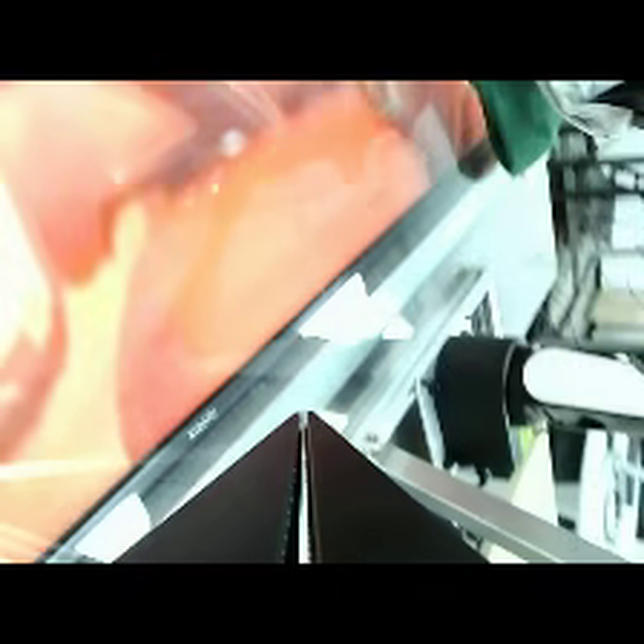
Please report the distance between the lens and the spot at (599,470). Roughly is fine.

1.48 meters

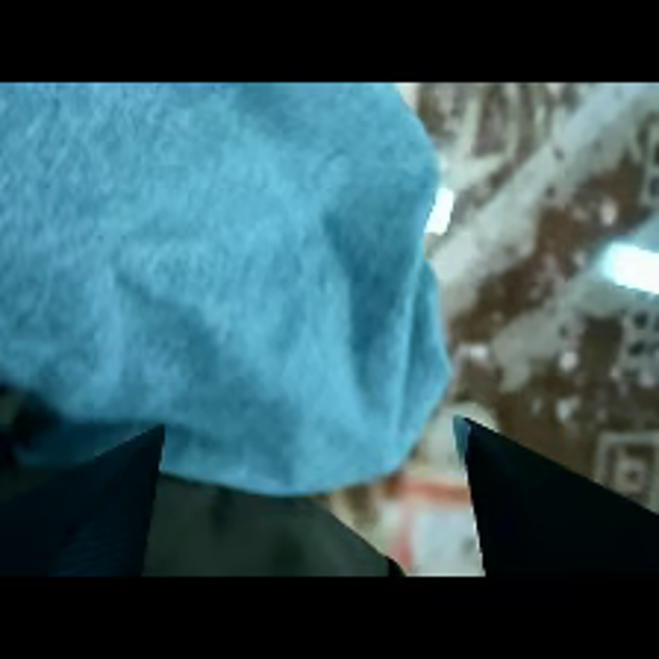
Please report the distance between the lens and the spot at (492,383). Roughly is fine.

0.32 meters

